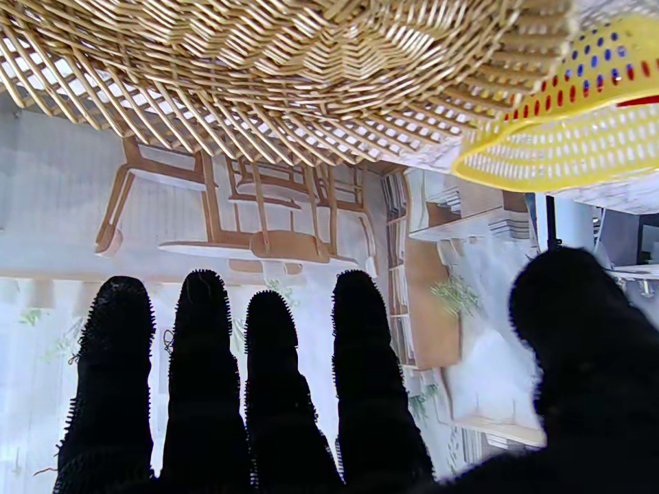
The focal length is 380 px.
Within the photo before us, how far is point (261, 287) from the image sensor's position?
0.644 meters

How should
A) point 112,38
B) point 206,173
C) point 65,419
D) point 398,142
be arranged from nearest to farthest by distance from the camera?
1. point 112,38
2. point 398,142
3. point 65,419
4. point 206,173

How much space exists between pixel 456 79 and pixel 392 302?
2.413 feet

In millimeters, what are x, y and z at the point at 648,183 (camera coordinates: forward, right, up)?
(612, 474, 95)

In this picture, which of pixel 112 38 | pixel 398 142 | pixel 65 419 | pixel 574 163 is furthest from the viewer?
pixel 65 419

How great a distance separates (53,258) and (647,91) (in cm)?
61.0

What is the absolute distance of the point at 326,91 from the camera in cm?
28.7

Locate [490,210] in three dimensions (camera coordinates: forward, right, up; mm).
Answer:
(1251, 503, 114)

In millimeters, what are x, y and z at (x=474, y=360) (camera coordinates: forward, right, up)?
(1057, 387, -308)

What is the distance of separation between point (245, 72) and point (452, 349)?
36.83 inches

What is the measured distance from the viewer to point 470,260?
1179mm

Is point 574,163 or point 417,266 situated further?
point 417,266

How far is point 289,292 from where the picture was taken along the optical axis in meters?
0.675

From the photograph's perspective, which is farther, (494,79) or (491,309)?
(491,309)

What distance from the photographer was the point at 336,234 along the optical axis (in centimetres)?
80.1

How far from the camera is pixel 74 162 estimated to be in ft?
1.678

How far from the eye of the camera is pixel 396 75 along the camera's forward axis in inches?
10.59

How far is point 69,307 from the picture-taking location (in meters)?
0.472

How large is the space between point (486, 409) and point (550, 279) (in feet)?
3.723

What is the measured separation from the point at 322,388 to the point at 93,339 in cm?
63.3

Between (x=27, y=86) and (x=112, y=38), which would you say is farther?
(x=112, y=38)

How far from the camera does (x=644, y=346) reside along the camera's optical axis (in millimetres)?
59

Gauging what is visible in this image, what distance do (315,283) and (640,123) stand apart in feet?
1.676
